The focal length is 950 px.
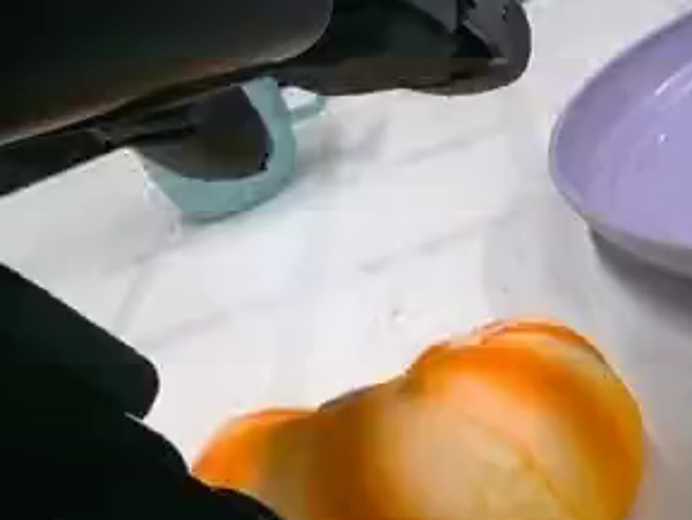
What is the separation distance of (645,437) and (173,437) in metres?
0.147

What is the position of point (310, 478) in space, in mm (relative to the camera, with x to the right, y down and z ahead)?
(-6, 38, 163)

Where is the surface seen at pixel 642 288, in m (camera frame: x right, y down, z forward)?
(0.081, 0.008, 0.258)

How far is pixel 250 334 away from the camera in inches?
13.04

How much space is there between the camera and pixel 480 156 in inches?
15.03

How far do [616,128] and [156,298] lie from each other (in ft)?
0.642

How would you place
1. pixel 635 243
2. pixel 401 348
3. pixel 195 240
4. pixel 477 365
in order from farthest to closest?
pixel 195 240 → pixel 401 348 → pixel 635 243 → pixel 477 365

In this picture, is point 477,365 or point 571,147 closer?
point 477,365

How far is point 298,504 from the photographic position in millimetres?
162

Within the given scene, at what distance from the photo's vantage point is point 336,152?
45.9 cm

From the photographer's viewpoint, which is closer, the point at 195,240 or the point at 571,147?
the point at 571,147

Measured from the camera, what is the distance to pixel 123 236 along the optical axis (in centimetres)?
48.1

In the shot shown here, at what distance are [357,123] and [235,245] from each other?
0.359 ft

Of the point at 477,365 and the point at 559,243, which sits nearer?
the point at 477,365

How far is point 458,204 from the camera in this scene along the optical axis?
1.152 ft

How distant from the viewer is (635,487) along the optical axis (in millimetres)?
188

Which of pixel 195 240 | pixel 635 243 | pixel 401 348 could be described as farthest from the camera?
pixel 195 240

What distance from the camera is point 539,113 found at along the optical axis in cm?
39.6

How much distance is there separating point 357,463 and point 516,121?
10.46 inches

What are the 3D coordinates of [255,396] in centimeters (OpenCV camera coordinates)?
(-2.8, 4.3, 29.4)

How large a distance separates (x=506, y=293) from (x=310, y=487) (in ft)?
0.453

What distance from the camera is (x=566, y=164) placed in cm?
28.3

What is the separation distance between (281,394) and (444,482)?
0.447 feet
